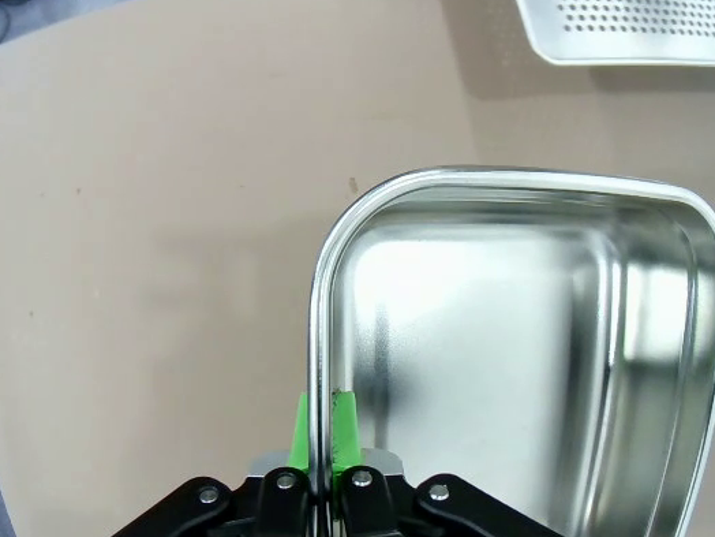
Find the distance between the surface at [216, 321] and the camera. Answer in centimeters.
The camera is 30.8 cm from the surface at [216, 321].
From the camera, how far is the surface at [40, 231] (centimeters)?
Close to 30.4 cm.
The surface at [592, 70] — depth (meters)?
Depth: 0.318 m.
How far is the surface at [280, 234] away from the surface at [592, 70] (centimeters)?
Just about 25.5 cm.
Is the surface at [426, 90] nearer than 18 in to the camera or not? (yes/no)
Yes
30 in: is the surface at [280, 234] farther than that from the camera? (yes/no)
No
